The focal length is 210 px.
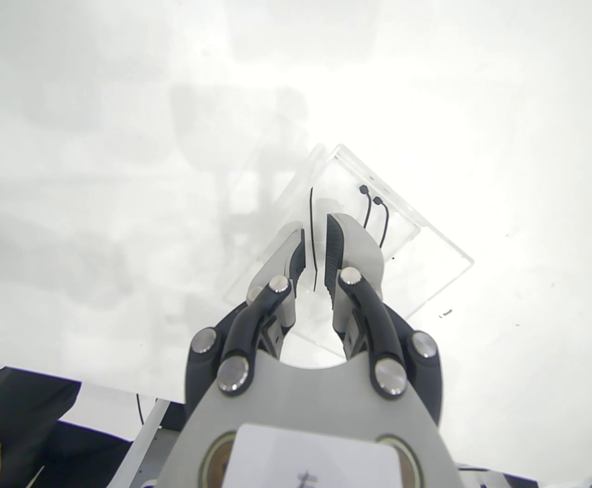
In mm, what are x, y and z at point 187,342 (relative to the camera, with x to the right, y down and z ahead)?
(-103, 94, 169)

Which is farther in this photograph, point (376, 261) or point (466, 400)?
point (466, 400)

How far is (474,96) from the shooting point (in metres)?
0.112

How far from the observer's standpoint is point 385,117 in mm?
113

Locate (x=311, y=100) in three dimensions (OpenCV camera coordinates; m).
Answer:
(-0.001, -0.067, 0.108)

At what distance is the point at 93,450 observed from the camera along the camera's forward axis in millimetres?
571

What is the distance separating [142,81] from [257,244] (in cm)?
10.1

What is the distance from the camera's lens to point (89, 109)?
0.336 ft

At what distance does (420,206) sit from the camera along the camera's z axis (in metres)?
0.136

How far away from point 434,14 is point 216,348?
168 mm

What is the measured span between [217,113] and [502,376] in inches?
13.84

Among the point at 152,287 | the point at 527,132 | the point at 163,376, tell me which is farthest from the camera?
the point at 163,376

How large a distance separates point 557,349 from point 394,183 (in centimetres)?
26.2

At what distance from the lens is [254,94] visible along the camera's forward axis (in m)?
0.105

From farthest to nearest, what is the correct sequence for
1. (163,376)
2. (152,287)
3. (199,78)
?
(163,376) → (152,287) → (199,78)

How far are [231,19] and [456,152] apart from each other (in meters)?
0.135

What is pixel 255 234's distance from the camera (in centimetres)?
13.5

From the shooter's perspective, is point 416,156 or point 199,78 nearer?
point 199,78

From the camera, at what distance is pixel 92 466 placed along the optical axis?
54.4cm

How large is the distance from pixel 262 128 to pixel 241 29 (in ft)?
0.135

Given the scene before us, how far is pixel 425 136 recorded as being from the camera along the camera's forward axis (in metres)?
0.119

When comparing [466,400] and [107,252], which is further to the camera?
[466,400]

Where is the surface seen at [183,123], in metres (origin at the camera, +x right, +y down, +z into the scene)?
(-0.068, -0.055, 0.108)
